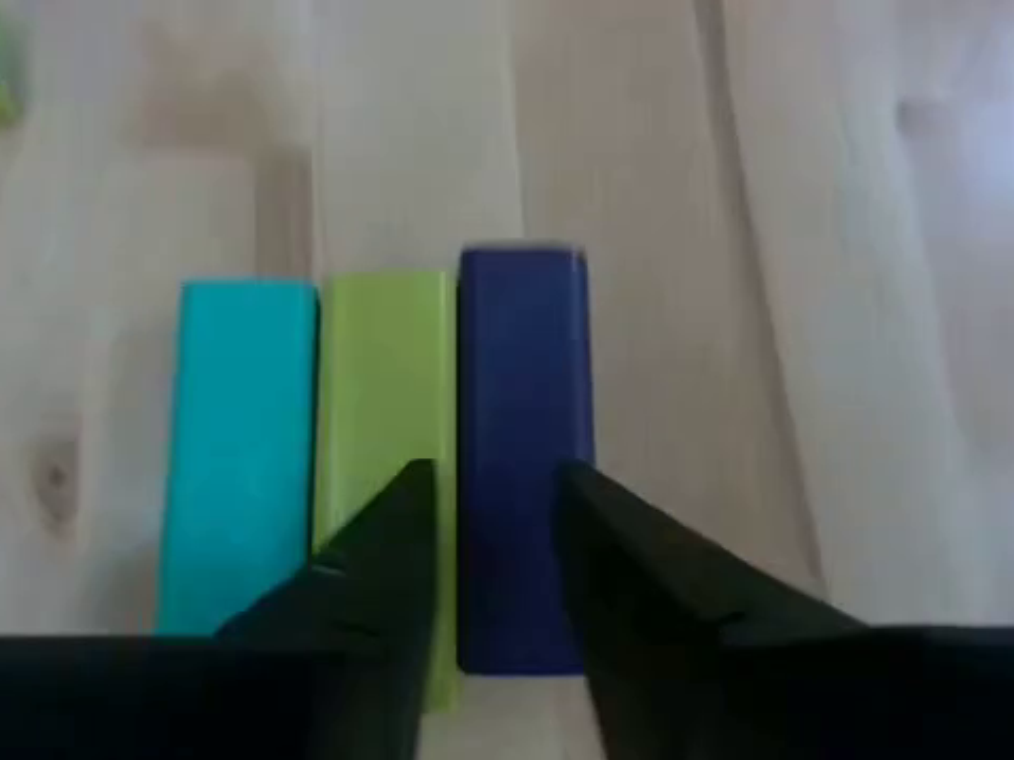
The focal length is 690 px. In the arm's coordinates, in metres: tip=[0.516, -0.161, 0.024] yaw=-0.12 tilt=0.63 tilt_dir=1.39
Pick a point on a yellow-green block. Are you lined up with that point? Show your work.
Yellow-green block: pixel (389, 308)
Spot straight below the gripper: (501, 502)
Error right in the image ~ -0.020 m
Error up in the image ~ 0.035 m
Image right, in the arm's axes = (cos(yaw), sin(yaw)) = (cos(-0.12), sin(-0.12)) = (0.993, -0.120)
Image up, in the arm's axes = (-sin(yaw), cos(yaw)) = (0.120, 0.993)
Move = error right * image right + error up * image up = -0.020 * (0.993, -0.120) + 0.035 * (0.120, 0.993) = (-0.016, 0.037) m
Goal = tip + move = (0.516, -0.161) + (-0.016, 0.037) = (0.500, -0.124) m
Length of the move = sqrt((-0.016)**2 + 0.037**2) = 0.040 m
Lined up (within 0.02 m)? 0.040 >= 0.02, so no
